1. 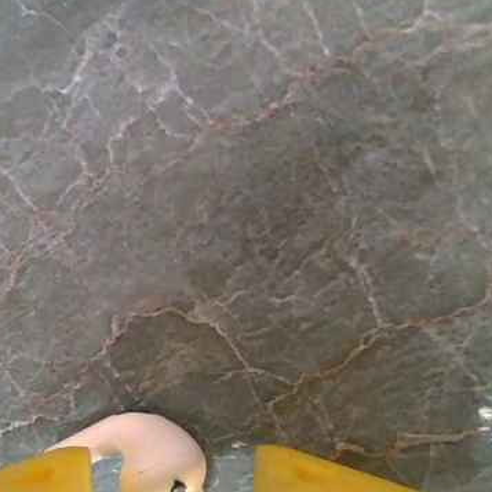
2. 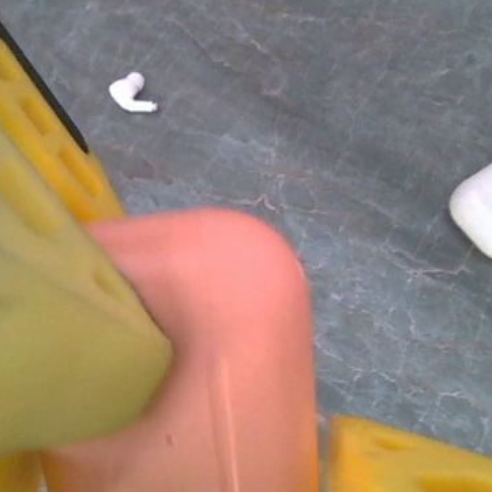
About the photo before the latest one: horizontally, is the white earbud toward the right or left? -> left
